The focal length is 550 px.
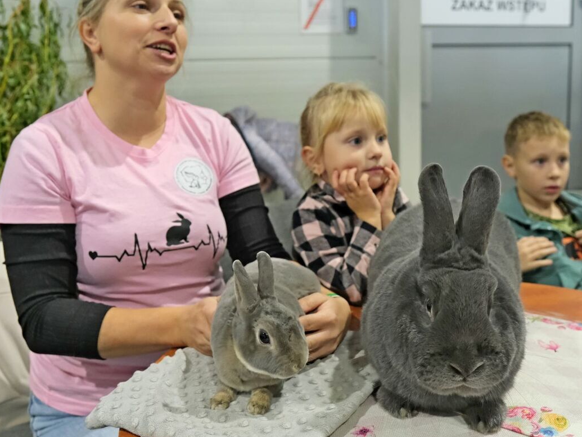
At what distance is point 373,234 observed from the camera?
135 centimetres

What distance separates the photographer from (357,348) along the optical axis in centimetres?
104

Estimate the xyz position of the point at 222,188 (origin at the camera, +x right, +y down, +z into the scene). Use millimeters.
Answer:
(-172, -76, 1385)

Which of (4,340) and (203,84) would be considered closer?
(4,340)

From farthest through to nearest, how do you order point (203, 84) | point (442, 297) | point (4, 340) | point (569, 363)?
point (203, 84) > point (4, 340) > point (569, 363) > point (442, 297)

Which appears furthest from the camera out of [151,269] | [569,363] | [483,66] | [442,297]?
[483,66]

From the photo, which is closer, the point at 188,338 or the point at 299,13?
the point at 188,338

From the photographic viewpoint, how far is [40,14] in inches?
87.7

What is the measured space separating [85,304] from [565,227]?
1.55 m

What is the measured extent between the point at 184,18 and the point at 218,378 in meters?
0.86

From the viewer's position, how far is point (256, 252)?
136 centimetres

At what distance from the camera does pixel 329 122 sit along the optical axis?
147 cm

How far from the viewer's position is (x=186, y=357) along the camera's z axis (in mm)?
1029

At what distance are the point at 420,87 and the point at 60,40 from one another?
177cm

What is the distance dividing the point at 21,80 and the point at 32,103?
9 cm

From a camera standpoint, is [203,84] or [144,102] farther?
[203,84]

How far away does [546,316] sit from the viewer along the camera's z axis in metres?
1.19

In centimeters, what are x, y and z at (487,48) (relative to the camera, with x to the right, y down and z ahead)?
(116, -101, 318)

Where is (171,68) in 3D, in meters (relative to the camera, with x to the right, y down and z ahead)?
(-0.26, -0.33, 1.22)

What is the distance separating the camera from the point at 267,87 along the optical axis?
2761mm

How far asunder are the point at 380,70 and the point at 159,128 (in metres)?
1.85

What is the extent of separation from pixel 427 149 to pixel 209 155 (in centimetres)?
211

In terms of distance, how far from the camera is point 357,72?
286cm
